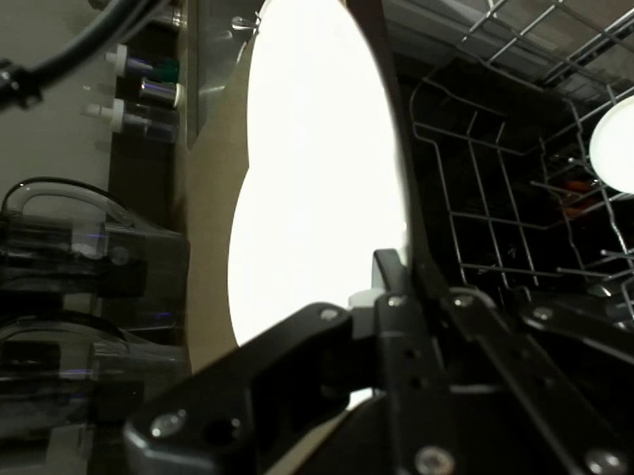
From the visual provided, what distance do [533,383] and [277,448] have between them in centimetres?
5.4

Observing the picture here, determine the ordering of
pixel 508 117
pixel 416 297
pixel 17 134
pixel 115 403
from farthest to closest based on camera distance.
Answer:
pixel 17 134 > pixel 115 403 > pixel 508 117 > pixel 416 297

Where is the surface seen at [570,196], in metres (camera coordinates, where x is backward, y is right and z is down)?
(-0.550, 0.289, -0.046)

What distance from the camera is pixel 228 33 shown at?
0.828 metres

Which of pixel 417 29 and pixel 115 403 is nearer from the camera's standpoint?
pixel 417 29

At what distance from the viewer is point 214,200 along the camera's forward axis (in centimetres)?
65.6

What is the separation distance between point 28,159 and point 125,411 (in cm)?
48.9

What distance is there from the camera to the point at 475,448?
0.081 metres

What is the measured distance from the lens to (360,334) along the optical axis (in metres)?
0.123

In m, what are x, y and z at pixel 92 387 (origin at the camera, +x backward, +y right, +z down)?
(-0.623, -0.289, 0.193)

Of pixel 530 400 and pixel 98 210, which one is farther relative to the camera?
pixel 98 210

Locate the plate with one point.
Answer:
[323,250]

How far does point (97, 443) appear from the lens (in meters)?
0.630

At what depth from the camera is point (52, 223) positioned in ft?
2.163

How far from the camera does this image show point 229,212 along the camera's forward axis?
1.972 ft

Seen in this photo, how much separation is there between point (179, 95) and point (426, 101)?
55.8 cm

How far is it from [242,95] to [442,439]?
22.77 inches

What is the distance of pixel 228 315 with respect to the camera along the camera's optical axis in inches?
22.10
